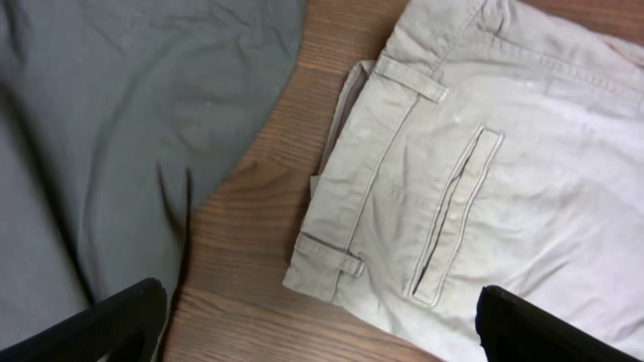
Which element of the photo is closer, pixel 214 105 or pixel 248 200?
pixel 214 105

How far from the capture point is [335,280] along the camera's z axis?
0.253 metres

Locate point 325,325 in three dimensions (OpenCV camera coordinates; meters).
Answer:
(0.001, 0.126, 0.287)

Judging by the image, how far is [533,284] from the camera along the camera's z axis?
0.263m

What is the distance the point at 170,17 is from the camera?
26.4 centimetres

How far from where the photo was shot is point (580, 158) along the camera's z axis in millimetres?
267

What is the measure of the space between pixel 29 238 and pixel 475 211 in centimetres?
33.5

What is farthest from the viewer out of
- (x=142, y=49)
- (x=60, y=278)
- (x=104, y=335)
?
(x=142, y=49)

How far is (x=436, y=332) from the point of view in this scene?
0.252 meters

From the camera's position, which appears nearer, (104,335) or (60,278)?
(104,335)

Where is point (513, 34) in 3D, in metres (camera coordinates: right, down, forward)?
(0.153, -0.119, 0.261)

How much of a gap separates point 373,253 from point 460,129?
0.122 m

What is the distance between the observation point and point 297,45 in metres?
0.270

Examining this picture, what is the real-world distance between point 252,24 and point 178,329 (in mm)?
271

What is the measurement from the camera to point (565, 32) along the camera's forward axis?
25.8 centimetres

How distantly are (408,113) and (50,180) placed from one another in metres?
0.282

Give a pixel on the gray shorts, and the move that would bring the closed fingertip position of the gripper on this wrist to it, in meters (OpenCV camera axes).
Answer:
(122,131), offset (-0.157, -0.074, 0.159)

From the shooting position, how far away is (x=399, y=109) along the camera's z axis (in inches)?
10.29
